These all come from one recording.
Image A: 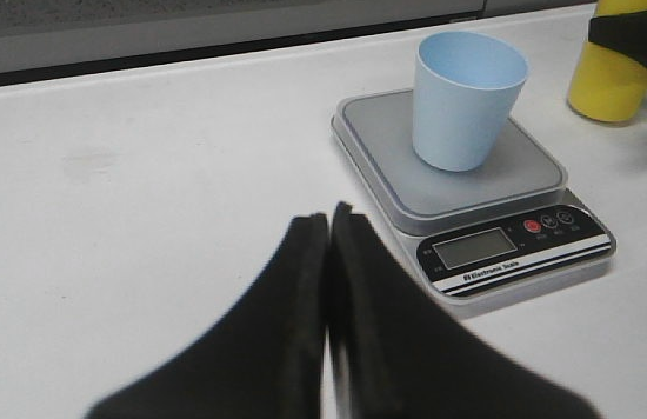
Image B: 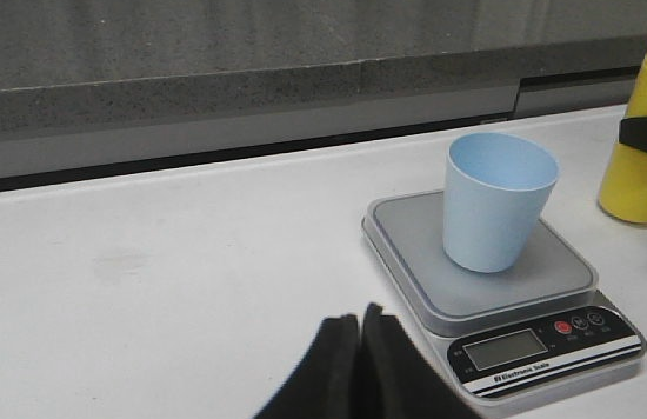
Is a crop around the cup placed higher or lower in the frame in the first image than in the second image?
higher
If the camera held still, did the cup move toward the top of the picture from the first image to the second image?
no
